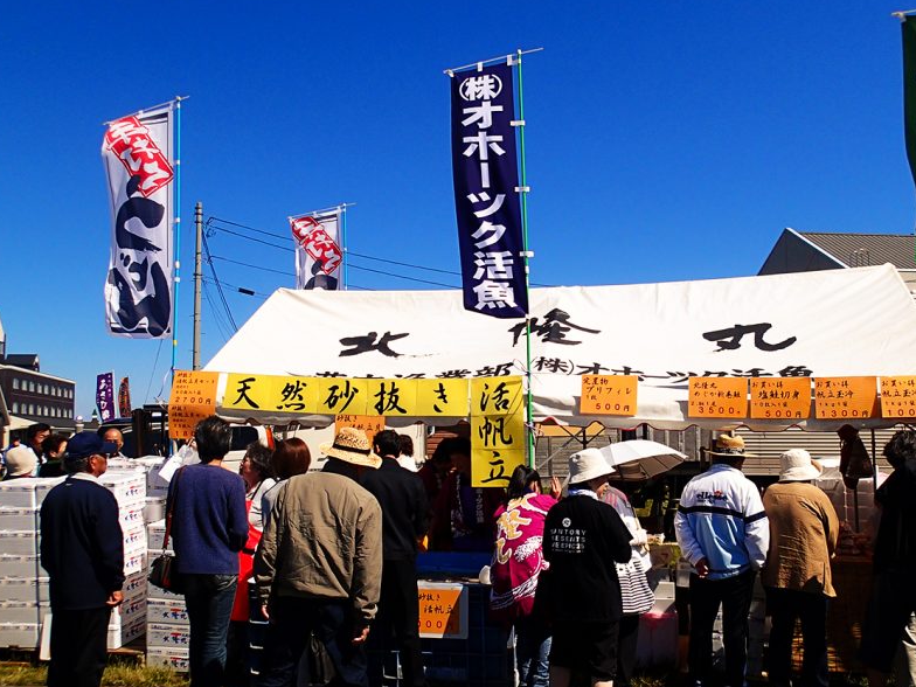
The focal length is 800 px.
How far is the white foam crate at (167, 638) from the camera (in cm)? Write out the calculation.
Opposite edges: (146, 638), (188, 638)
True size ~ 32.4 cm
Size in pixels = 188 - 146 = 42 px
Distance from the camera = focal length * true size / size in pixels = 800 * 32.4 / 42 = 617.1 cm
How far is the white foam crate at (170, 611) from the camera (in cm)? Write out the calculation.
Opposite edges: (146, 612), (187, 612)
True size ~ 30.7 cm
Size in pixels = 187 - 146 = 41 px
Distance from the camera = focal length * true size / size in pixels = 800 * 30.7 / 41 = 599.0 cm
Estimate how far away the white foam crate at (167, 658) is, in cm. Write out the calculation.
Opposite edges: (145, 658), (188, 660)
True size ~ 32.7 cm
Size in pixels = sqrt((188 - 145)**2 + (660 - 658)**2) = 43 px
Distance from the camera = focal length * true size / size in pixels = 800 * 32.7 / 43 = 608.4 cm
